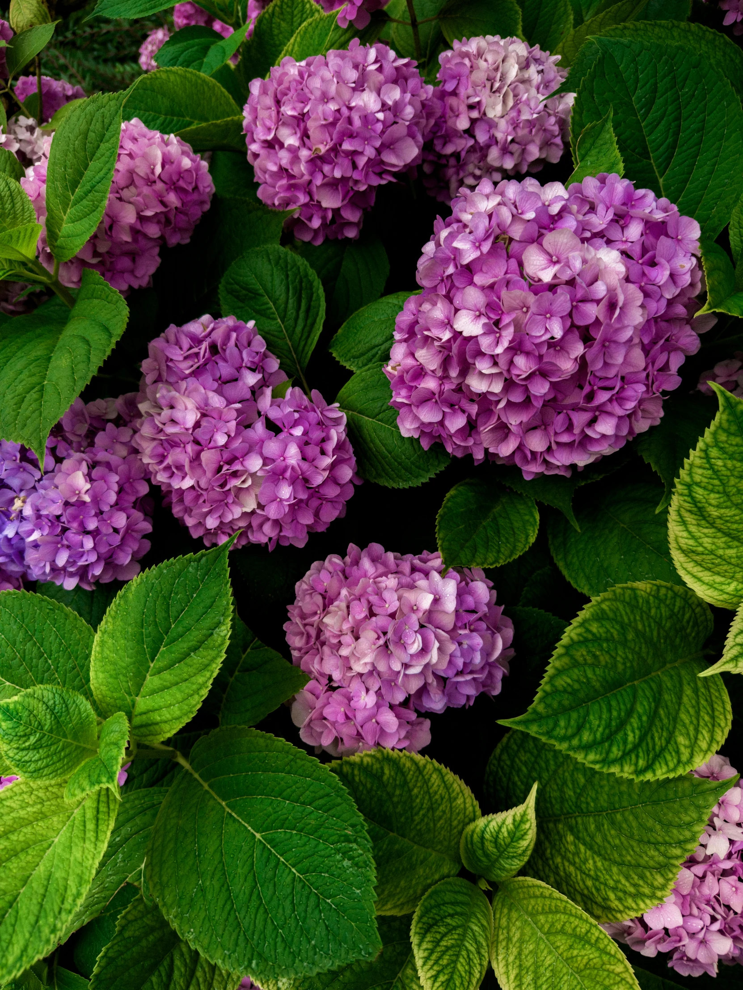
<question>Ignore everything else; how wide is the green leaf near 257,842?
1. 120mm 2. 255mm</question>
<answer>1</answer>
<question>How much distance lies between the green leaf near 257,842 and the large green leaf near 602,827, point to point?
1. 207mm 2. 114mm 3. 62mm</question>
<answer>1</answer>
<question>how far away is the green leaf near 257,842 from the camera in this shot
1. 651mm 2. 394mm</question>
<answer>1</answer>
